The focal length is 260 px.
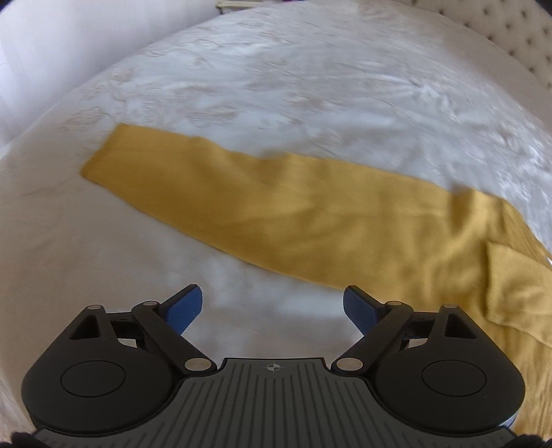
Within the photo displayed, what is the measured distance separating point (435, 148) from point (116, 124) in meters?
0.37

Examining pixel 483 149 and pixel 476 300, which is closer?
pixel 476 300

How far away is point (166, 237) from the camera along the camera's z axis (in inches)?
7.02

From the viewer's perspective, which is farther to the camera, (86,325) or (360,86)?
(360,86)

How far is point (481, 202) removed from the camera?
213 millimetres

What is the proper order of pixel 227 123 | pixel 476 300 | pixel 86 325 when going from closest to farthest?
pixel 86 325 → pixel 476 300 → pixel 227 123

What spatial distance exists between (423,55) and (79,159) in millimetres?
763

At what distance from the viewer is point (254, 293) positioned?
0.546 ft

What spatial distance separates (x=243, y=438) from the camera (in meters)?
0.04

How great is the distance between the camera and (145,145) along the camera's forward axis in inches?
8.64

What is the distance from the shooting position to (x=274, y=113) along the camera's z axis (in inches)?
10.65

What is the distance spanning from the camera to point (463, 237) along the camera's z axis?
0.19 meters

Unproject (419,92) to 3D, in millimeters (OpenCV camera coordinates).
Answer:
(242, -227, 332)

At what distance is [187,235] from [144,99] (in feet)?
0.66

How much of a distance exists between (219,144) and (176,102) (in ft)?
0.32

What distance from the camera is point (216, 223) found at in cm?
18.7

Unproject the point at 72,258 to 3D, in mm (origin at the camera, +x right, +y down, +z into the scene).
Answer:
(-154, 23, 152)

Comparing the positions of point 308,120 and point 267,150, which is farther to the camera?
point 308,120

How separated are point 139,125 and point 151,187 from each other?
93 millimetres

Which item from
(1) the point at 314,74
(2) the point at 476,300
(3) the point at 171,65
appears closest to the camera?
(2) the point at 476,300

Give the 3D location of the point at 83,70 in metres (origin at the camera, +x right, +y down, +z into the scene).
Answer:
(-0.731, -0.613, 0.636)

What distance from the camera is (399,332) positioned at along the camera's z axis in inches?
2.90

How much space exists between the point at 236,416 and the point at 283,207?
16.3 cm
